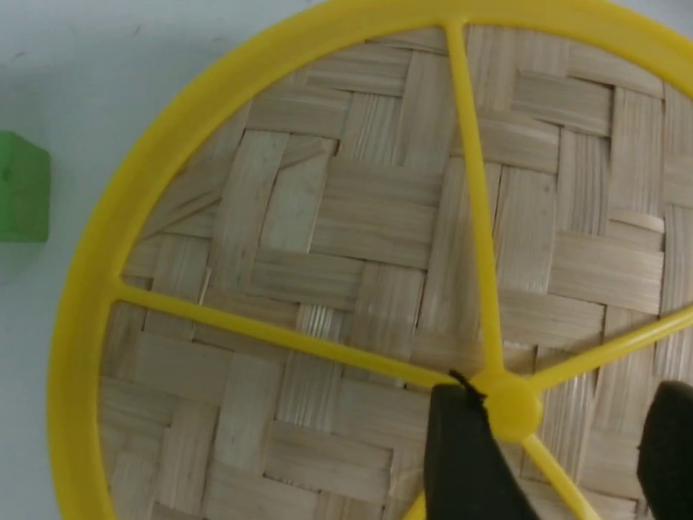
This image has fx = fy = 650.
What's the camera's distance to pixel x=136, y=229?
About 17.6 centimeters.

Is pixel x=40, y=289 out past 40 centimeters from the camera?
No.

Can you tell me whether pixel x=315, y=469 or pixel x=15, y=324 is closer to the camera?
The closer one is pixel x=315, y=469.

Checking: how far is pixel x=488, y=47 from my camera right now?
That's 17.9 centimeters.

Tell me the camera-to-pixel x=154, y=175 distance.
17.8 centimeters or so.

